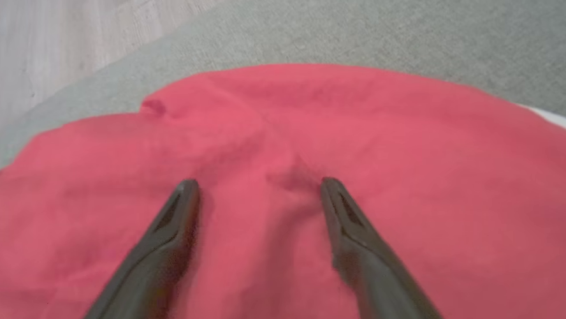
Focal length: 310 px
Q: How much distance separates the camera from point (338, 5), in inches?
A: 8.3 inches.
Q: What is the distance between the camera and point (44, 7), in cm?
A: 102.3 centimetres.
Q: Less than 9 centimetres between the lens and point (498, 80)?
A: No.
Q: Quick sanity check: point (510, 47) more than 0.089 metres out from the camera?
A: Yes.
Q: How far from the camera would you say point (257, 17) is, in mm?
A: 226 millimetres.
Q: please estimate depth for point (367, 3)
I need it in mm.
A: 207 millimetres.
